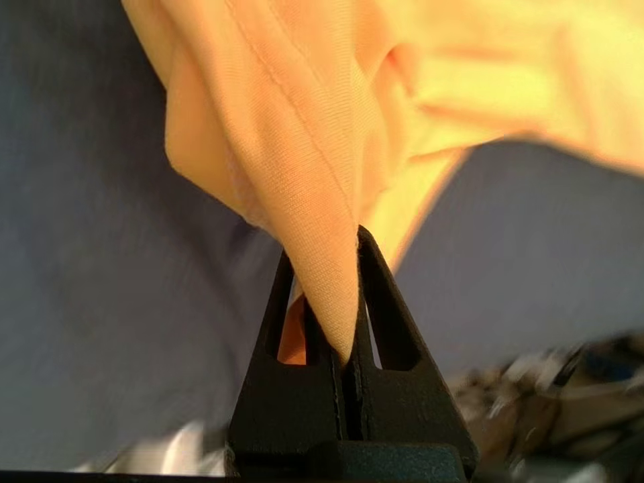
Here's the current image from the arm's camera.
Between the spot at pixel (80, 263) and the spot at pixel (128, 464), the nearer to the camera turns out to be the spot at pixel (80, 263).
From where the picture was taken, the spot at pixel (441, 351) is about 0.279 meters away.
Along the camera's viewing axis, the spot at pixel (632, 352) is 1.301 meters out.
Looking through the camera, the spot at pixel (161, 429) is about 0.198 meters away.
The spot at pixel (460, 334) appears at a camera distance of 0.277 meters.
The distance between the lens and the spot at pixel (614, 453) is 0.472 meters.
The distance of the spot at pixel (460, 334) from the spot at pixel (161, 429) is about 0.182 meters.
